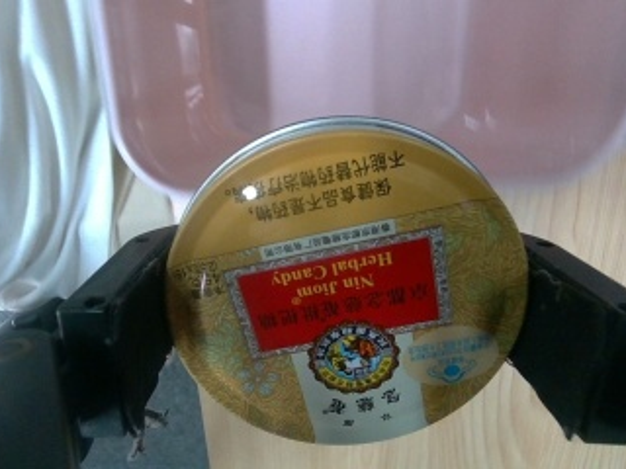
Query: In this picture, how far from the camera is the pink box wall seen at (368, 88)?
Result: It's roughly 0.245 meters from the lens.
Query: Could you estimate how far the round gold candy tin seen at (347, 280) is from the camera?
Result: 0.079 meters from the camera.
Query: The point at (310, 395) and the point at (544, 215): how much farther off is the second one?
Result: The point at (544, 215) is farther by 0.187 meters.
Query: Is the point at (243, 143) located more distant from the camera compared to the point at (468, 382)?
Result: Yes
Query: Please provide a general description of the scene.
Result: A gripper with two black jaws holds a round gold tin with a red panel, which appears upside down in the view. Behind it is a pink plastic container on a light wood-grain surface. White, folded material is visible along the left side.
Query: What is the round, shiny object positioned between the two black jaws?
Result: A tin of herbal candy
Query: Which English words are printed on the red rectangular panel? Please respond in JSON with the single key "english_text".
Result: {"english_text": "Nin Jiom Herbal Candy"}
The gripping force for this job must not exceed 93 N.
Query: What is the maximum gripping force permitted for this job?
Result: 93 N
